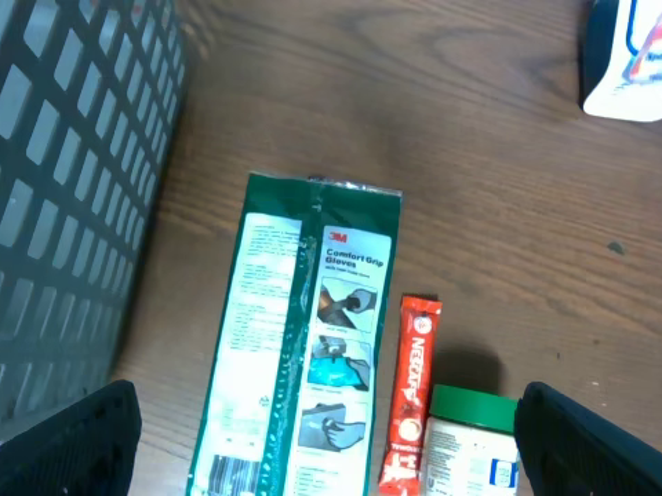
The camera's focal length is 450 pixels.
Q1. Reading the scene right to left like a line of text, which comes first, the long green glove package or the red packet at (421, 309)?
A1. the red packet

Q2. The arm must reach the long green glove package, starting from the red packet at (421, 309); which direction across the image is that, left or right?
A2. left

